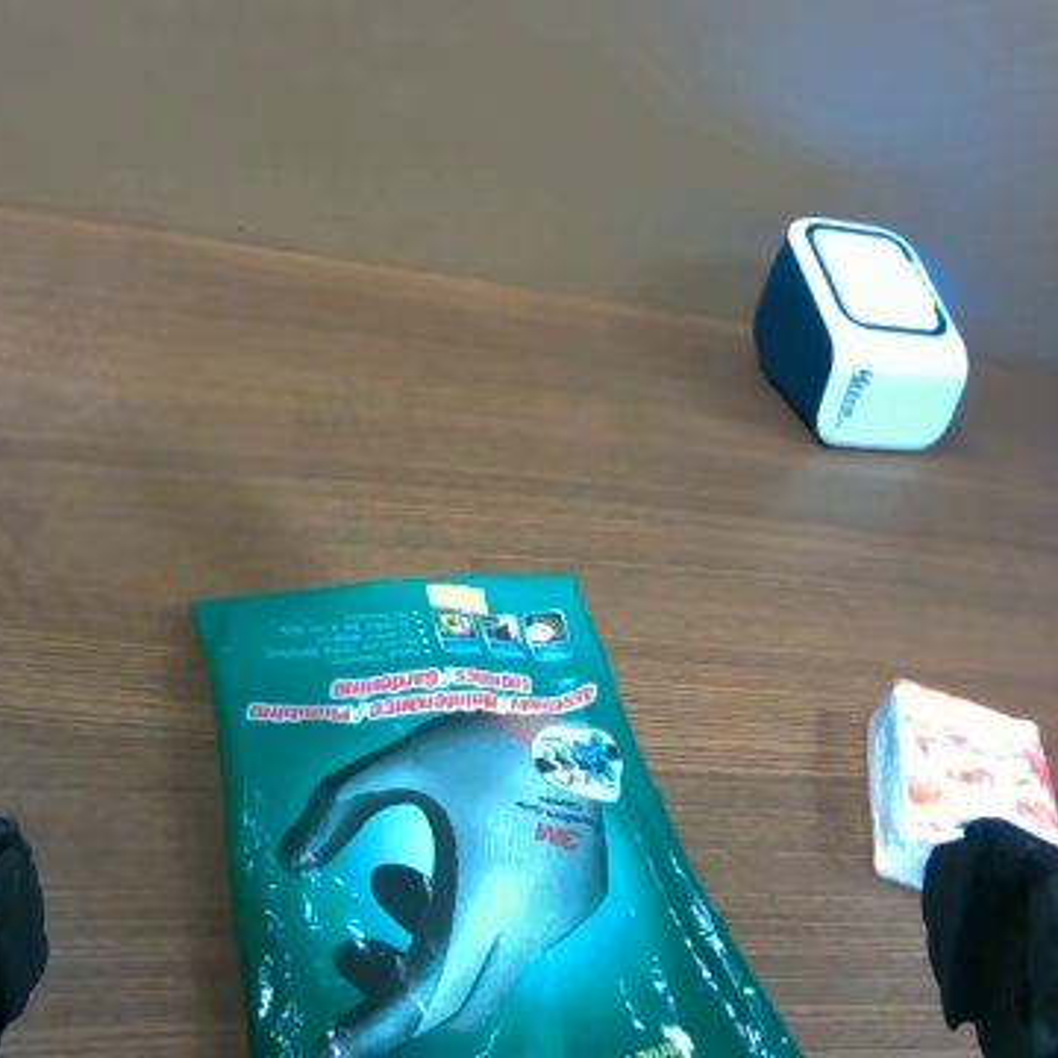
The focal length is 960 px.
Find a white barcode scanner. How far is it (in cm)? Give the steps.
Location: (859, 339)
Endpoints: (756, 333), (956, 333)
Span in pixels = 956 - 756 = 200 px
Real span ≈ 11.1 cm
Distance = focal length × real span / span in pixels = 960 × 11.1 / 200 = 53.3 cm
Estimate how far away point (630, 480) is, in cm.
46.3
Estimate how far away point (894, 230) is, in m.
0.62
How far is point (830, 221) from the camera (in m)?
0.56
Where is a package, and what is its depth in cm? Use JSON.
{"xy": [474, 912], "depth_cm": 24.7}
